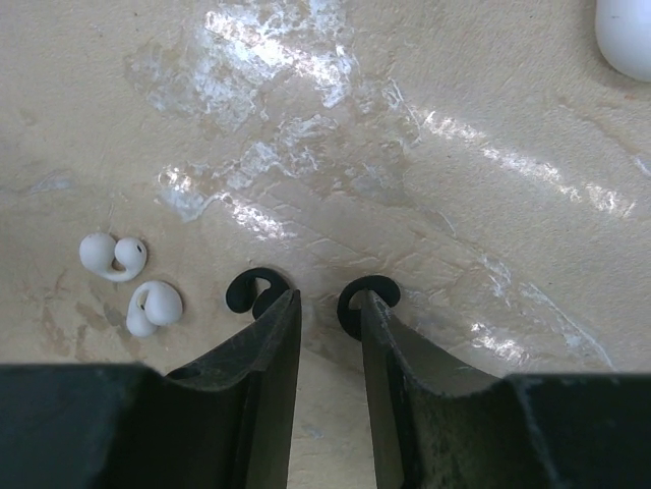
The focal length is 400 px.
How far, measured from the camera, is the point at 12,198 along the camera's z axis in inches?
7.51

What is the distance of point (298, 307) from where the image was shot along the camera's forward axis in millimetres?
132

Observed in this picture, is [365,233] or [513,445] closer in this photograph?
[513,445]

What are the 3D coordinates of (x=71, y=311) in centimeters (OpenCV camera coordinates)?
(-12.9, 3.0, 19.5)

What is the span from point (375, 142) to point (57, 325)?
0.590ft

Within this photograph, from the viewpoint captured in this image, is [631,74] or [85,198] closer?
[631,74]

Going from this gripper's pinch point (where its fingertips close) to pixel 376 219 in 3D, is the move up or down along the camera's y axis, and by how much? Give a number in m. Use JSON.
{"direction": "up", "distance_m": 0.030}

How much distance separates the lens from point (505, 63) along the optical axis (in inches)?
5.43

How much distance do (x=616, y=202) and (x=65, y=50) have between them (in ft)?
0.751

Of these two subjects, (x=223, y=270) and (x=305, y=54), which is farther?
(x=223, y=270)

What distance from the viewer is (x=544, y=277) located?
0.148 m

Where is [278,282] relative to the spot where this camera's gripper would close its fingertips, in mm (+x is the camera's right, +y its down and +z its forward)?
(-21, -5, 14)

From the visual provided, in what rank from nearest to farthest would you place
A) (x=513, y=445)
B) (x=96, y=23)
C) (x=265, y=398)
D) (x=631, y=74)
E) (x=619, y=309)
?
(x=513, y=445) → (x=265, y=398) → (x=631, y=74) → (x=619, y=309) → (x=96, y=23)

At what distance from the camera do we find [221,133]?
164 millimetres

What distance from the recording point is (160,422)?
0.038 meters

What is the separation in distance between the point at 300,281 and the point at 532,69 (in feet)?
0.380

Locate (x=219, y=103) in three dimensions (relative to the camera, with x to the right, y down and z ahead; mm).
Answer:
(-46, -60, 162)

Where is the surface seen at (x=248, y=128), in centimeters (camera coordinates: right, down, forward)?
(-3.4, -4.9, 16.1)

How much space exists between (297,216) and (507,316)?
0.091 m

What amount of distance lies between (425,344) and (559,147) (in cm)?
9.5

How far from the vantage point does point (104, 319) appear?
19.2 cm

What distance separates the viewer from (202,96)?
0.163m

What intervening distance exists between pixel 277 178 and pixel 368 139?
0.040 m

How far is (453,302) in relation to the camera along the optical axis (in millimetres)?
156

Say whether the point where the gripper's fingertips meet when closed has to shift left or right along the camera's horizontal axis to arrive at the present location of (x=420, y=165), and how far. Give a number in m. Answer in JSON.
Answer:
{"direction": "right", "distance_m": 0.034}

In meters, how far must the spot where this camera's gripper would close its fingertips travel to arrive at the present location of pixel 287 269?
0.028

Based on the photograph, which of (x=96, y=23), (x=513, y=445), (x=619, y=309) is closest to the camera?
(x=513, y=445)
